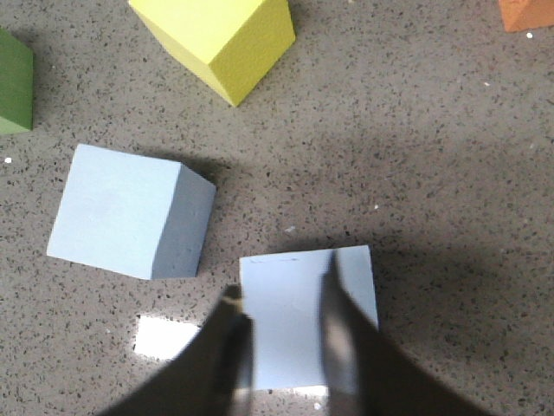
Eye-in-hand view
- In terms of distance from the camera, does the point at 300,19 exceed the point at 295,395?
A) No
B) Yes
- B) Yes
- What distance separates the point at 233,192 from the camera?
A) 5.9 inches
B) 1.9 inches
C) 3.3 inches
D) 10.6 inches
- D) 10.6 inches
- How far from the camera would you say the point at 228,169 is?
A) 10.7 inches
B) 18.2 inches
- A) 10.7 inches
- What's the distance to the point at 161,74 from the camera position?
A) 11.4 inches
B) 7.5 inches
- A) 11.4 inches
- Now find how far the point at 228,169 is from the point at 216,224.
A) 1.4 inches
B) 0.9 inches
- A) 1.4 inches
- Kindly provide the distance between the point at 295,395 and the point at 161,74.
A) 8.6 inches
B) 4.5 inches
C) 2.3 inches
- A) 8.6 inches
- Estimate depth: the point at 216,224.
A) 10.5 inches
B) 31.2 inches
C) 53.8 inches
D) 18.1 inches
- A) 10.5 inches
